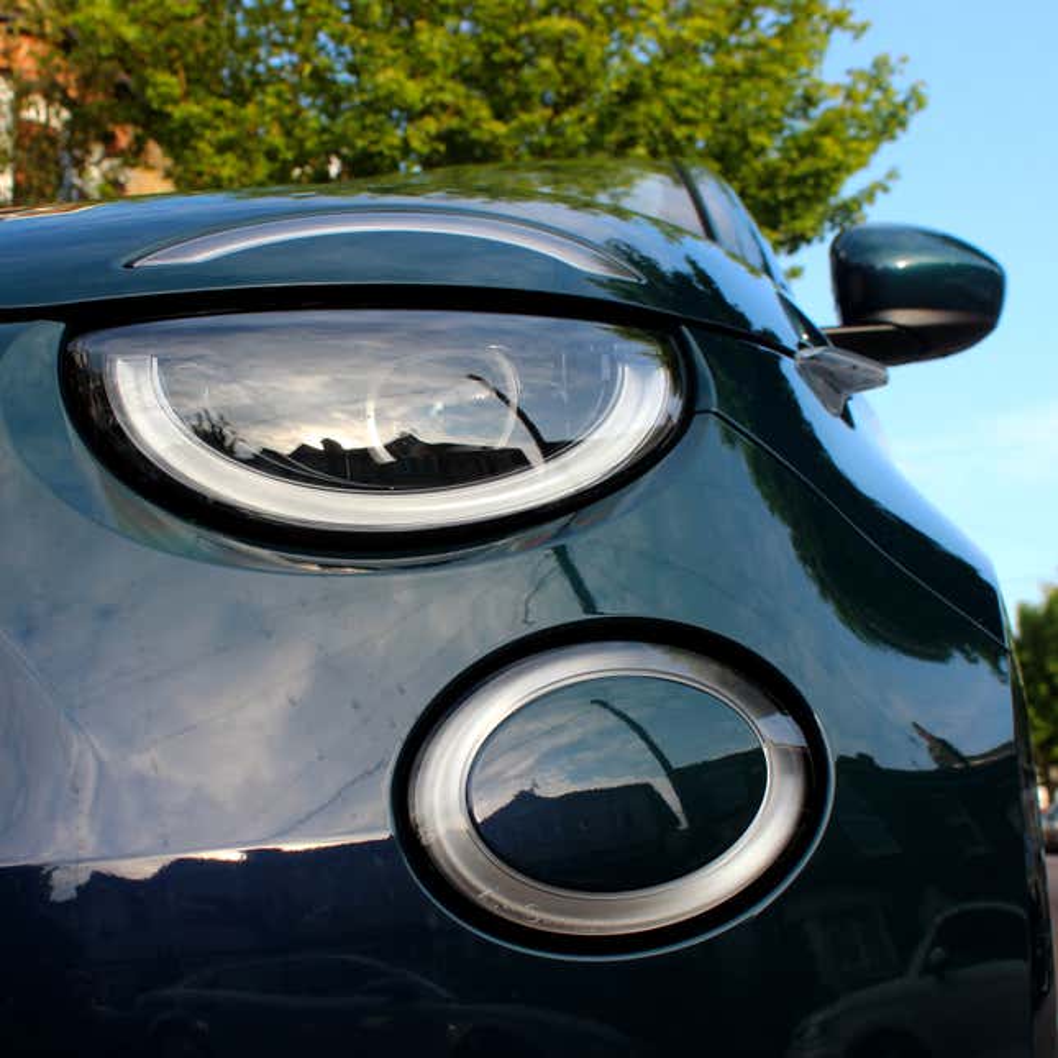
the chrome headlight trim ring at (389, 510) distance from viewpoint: 0.777 m
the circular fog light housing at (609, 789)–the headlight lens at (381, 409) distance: 0.181 m
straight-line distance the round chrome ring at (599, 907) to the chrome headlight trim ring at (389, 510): 0.174 m
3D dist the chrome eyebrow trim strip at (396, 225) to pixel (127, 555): 0.201 m
